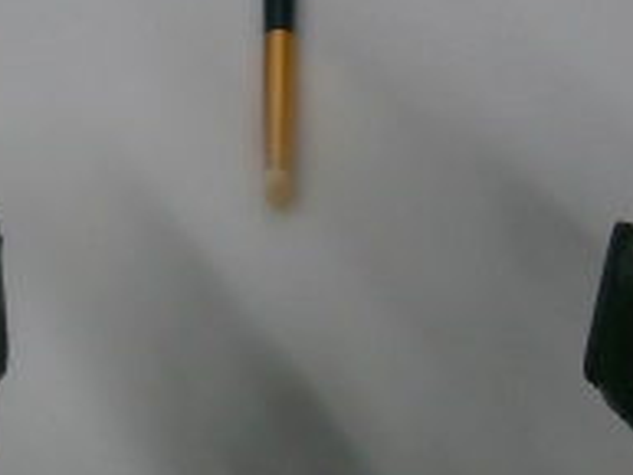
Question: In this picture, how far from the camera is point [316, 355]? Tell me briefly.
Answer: 15.6 centimetres.

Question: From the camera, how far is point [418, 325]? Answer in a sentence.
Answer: Its depth is about 15.9 centimetres.

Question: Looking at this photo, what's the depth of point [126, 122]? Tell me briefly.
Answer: Somewhere near 17.0 centimetres.

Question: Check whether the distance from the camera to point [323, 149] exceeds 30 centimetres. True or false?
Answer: false

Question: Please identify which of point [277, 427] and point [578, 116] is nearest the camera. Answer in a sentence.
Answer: Point [277, 427] is the nearer one.

